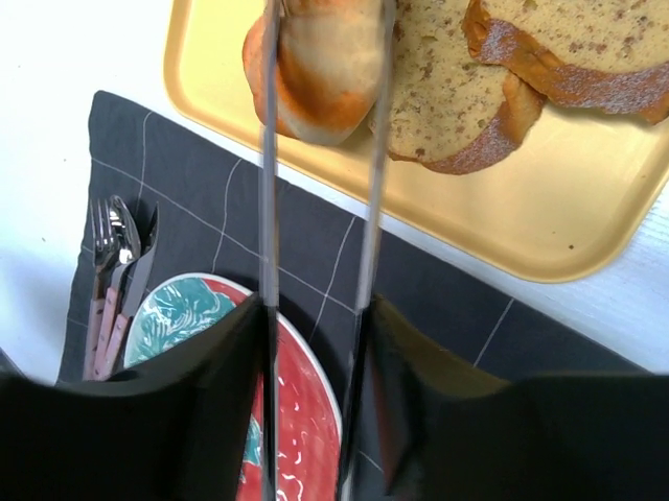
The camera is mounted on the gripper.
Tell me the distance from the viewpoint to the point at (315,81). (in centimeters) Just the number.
16.9
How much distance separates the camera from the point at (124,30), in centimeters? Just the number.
32.1
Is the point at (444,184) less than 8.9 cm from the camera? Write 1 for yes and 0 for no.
0
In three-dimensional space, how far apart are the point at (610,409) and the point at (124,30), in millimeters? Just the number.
394
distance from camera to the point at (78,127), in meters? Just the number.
0.374
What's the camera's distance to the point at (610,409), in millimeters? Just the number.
32
